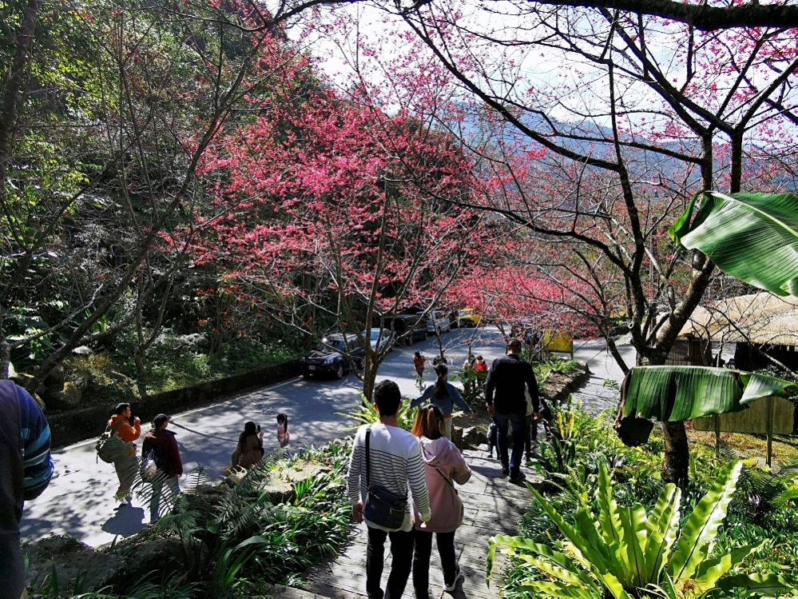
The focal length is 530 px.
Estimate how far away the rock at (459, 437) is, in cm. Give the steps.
Edge pixels: (453, 425), (460, 450)
Physical size ≈ 40.4 cm
Size in pixels = sqrt((460 - 453)^2 + (450 - 425)^2) = 26 px
Distance from the camera = focal length * physical size / size in pixels = 530 * 40.4 / 26 = 823.5 cm
